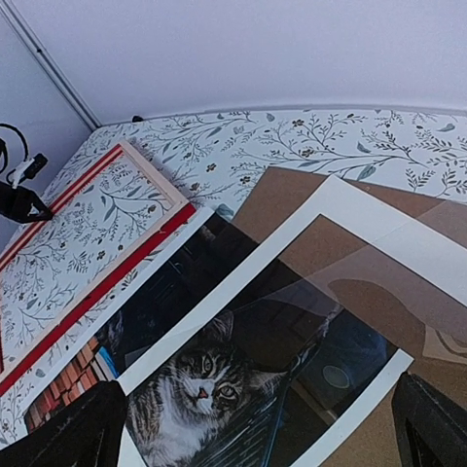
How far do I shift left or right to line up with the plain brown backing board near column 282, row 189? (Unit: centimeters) 3.6 centimeters to the right
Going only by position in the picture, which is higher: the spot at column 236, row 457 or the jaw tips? the jaw tips
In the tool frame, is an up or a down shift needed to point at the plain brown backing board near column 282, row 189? down
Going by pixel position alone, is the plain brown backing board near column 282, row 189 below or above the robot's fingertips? above
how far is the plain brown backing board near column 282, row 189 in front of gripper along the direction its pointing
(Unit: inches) 12.6 inches
